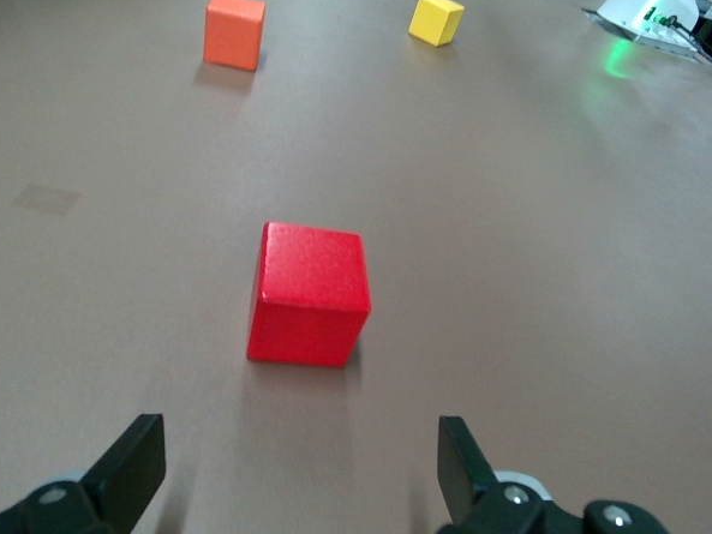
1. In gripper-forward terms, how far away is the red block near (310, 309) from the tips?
Around 0.040 m forward.
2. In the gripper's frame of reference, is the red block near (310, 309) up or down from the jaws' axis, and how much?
You'd move 0.034 m up.
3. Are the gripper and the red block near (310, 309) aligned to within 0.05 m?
Yep.
